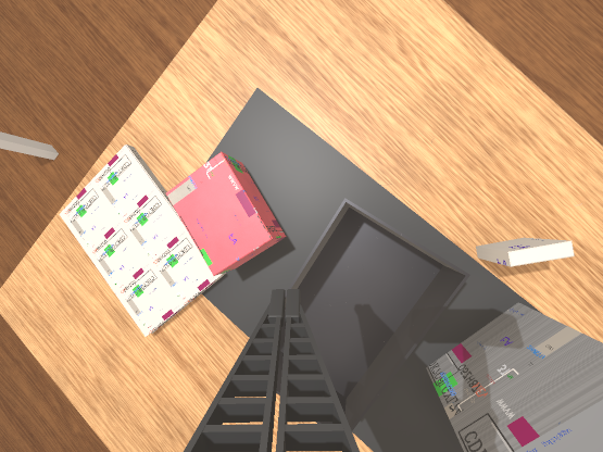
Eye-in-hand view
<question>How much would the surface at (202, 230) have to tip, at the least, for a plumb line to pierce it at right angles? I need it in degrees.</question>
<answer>0 degrees.</answer>
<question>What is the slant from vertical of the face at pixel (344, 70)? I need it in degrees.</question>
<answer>90 degrees.</answer>
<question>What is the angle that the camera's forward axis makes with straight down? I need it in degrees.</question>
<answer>12 degrees.</answer>
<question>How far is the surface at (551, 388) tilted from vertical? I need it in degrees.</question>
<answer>0 degrees.</answer>
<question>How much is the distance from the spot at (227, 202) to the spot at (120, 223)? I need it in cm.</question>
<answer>15.9 cm.</answer>
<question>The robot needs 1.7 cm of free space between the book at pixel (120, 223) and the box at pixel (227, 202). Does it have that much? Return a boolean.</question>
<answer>False</answer>
